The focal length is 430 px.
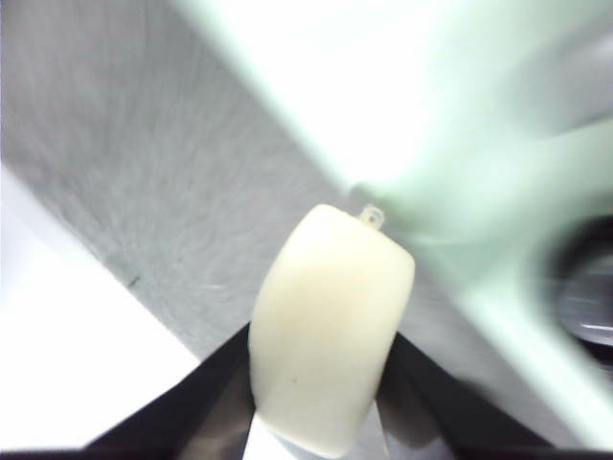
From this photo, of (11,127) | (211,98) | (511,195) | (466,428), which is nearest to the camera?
(466,428)

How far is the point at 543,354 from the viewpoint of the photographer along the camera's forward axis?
20.8 centimetres

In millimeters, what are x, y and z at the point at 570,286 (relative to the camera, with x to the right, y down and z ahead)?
(88, 20, 150)

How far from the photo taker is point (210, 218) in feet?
0.749

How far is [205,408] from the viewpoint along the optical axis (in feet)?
0.254

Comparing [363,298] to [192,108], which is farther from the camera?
[192,108]

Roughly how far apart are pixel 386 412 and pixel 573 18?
14.7 centimetres

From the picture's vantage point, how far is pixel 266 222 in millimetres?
223

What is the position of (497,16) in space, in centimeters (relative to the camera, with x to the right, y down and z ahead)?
(6.6, -7.7, 15.7)

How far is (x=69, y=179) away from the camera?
9.32 inches

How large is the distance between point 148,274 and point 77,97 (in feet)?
0.328

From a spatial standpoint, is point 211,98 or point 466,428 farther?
point 211,98

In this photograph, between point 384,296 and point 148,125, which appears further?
point 148,125

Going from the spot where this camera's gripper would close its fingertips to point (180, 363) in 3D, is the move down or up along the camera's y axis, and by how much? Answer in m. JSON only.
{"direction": "down", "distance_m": 0.050}

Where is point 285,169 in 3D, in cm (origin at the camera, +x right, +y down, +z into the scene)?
(-1.4, -3.0, 21.4)

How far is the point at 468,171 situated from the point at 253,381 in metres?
0.123

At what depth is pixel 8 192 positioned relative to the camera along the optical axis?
0.246 m

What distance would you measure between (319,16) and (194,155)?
0.091m

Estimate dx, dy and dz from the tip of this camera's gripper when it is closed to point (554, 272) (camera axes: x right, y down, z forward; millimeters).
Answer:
(86, -14, 34)

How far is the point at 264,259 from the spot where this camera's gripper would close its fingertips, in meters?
0.110

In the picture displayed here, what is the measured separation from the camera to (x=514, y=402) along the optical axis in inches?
8.83

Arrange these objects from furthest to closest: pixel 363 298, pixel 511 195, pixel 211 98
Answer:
1. pixel 211 98
2. pixel 511 195
3. pixel 363 298

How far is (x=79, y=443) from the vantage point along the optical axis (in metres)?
0.278

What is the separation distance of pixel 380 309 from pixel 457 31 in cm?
11.6

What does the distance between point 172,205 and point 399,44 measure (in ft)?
0.454

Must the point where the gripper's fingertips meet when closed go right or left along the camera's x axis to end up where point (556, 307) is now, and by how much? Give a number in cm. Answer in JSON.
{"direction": "right", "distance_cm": 8.6}

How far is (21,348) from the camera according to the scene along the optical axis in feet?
0.891
